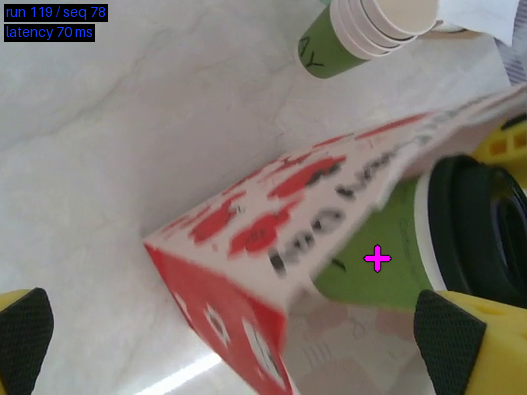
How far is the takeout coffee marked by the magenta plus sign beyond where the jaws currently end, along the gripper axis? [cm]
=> approximately 8.3 cm
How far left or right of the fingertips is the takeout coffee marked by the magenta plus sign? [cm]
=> right 7.6 cm
